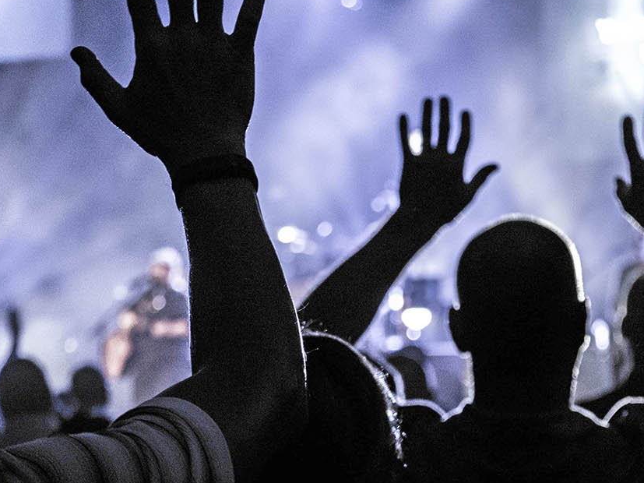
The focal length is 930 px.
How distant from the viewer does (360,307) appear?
1.75 metres

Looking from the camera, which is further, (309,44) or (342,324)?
(309,44)

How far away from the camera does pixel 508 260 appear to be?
1.67 metres

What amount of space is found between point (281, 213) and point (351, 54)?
2.55 m

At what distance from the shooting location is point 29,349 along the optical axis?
38.8 feet

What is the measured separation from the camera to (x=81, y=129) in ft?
37.5

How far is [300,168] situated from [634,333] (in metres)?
11.4

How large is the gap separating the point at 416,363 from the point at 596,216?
10.0 metres

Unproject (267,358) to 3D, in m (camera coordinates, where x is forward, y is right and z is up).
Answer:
(0.83, -0.05, -0.10)

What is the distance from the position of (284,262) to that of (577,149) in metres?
4.38

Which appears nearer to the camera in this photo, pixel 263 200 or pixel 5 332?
pixel 5 332

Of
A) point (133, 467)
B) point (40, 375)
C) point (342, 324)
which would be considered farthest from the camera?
point (40, 375)

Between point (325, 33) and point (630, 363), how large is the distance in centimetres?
1089

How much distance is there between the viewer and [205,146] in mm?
902

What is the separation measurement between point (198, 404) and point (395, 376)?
151cm

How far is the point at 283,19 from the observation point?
41.7 feet

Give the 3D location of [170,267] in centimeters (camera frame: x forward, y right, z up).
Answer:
(851, -138, -24)

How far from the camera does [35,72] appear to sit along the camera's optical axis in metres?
10.8

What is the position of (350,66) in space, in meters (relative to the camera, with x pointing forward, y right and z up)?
(13.53, 0.41, 2.55)

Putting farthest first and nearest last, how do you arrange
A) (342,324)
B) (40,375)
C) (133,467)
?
1. (40,375)
2. (342,324)
3. (133,467)

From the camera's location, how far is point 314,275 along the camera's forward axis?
11803 mm

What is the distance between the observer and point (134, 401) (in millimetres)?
8250

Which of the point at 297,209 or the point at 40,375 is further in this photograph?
the point at 297,209
